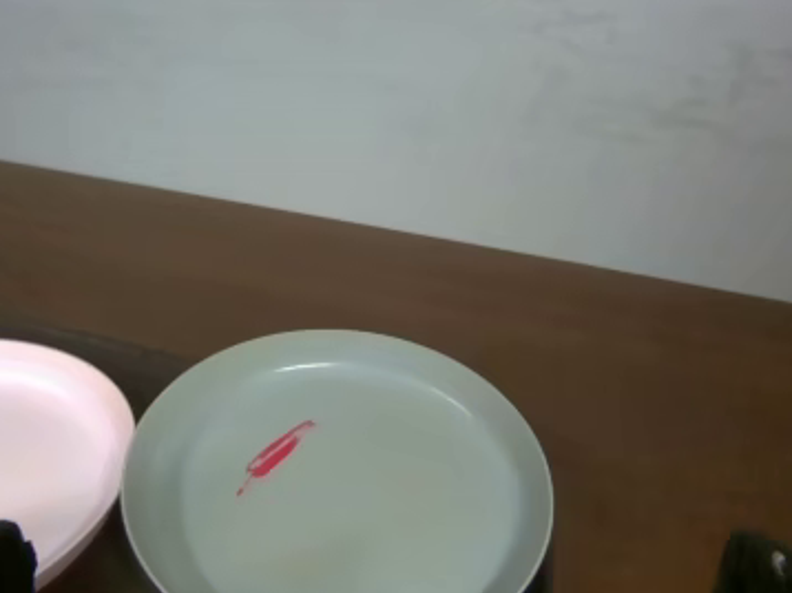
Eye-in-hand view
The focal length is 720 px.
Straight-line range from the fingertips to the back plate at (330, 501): 241 mm.
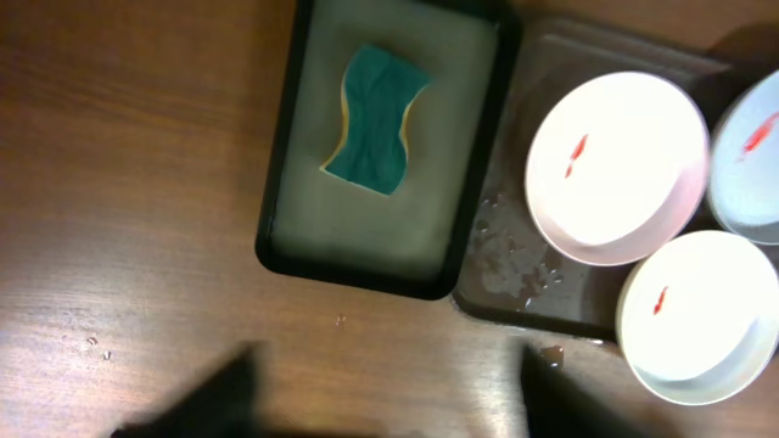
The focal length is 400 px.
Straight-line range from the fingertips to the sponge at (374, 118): 274 mm.
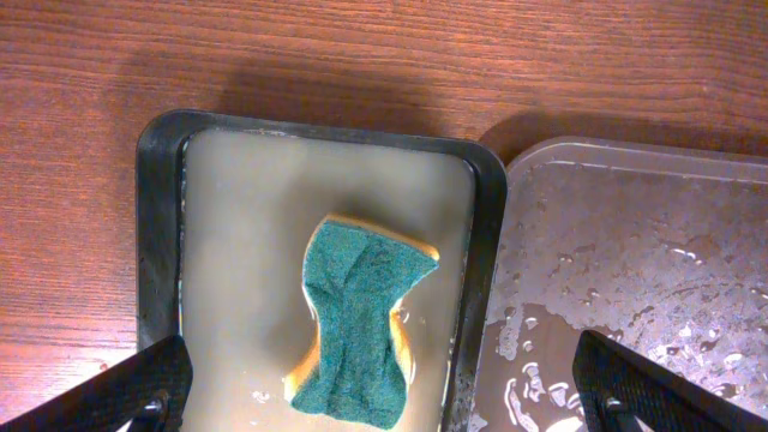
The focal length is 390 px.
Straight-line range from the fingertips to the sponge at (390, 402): 150 mm.
